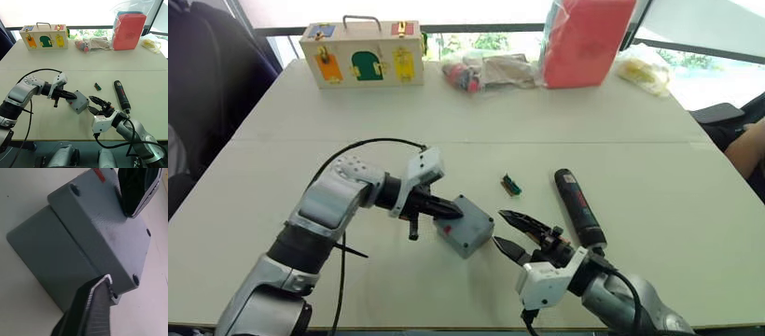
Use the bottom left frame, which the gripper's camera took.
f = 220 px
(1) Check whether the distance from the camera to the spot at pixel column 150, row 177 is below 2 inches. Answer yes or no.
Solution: No
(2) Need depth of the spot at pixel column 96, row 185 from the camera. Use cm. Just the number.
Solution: 13.5
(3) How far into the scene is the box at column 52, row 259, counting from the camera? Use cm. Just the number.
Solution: 12.6
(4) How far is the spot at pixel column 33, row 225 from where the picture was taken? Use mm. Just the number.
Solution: 122
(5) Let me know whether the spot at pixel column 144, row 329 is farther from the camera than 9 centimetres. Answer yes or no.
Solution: Yes
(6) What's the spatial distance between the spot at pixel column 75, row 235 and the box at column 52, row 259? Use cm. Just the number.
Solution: 2.0
